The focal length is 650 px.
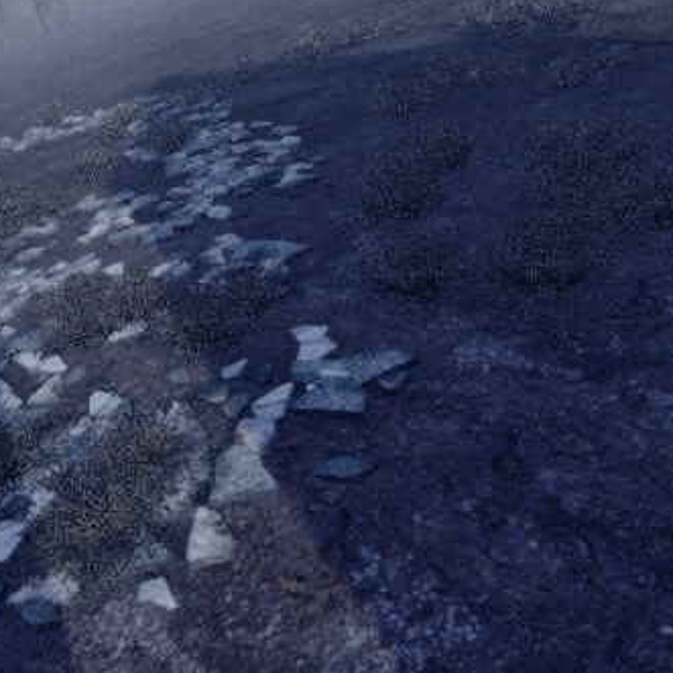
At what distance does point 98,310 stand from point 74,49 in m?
35.1

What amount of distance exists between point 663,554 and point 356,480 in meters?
1.74

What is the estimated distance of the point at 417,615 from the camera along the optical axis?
3357 millimetres

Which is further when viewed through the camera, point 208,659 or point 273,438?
point 273,438

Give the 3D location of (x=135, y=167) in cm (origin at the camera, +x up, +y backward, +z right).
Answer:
(309, -1265, -388)

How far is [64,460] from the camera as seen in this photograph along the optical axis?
16.1 ft

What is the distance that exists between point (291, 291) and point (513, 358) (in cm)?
253

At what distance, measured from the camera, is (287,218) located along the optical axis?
8743 millimetres

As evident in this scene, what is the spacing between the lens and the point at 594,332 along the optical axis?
539cm

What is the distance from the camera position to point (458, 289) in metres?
6.34

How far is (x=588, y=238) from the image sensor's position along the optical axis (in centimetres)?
615

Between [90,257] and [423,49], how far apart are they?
9.56 meters

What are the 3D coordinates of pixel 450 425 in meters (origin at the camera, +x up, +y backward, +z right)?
(-0.66, -4.68, 0.76)

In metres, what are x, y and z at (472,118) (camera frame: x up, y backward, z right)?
(2.98, -10.63, 1.83)

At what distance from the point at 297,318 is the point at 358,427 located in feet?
6.20

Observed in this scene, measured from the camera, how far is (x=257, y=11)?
2955cm

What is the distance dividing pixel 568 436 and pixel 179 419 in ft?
9.23

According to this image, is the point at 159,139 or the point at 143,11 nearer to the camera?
the point at 159,139

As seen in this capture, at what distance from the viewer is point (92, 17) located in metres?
57.2

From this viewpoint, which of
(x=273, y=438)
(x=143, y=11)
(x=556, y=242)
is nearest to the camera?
(x=273, y=438)

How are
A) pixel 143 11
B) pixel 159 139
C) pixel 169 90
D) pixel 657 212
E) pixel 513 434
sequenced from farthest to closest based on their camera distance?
pixel 143 11
pixel 169 90
pixel 159 139
pixel 657 212
pixel 513 434

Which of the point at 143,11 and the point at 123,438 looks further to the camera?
the point at 143,11

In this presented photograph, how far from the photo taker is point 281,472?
4510mm
